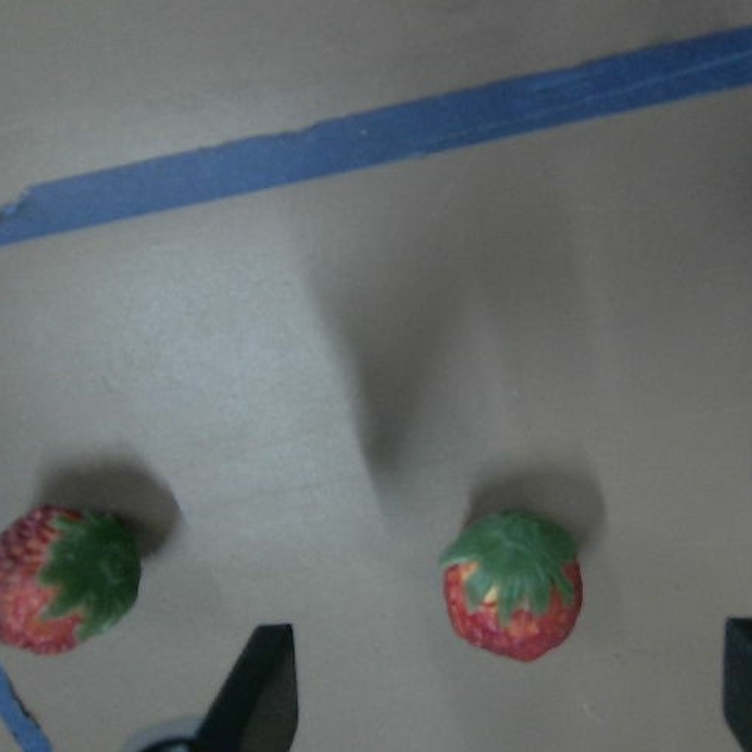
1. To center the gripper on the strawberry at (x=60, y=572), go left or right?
Left
